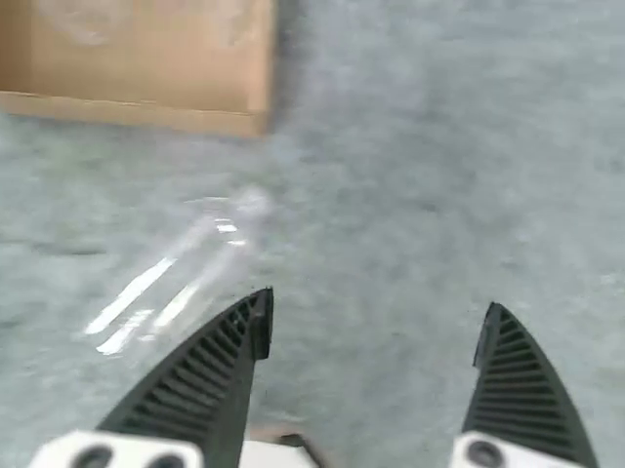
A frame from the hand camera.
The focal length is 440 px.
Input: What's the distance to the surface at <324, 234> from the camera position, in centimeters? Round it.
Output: 26 cm
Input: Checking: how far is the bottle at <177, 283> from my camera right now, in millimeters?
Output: 259 mm
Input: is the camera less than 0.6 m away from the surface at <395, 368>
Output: yep
